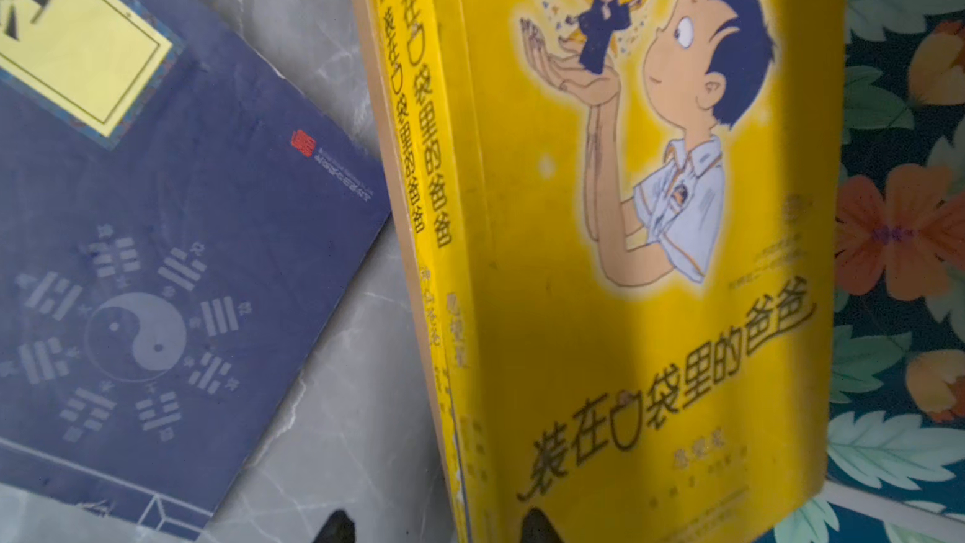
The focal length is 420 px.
Input: If the centre marker had to be moved to sit on the cartoon boy at 710,54, should the marker go left or right?
Output: right
Input: Which direction in the camera image, right or left, would you advise sending the gripper so it ends up nearer the yellow cartoon book at 606,80?
Output: right
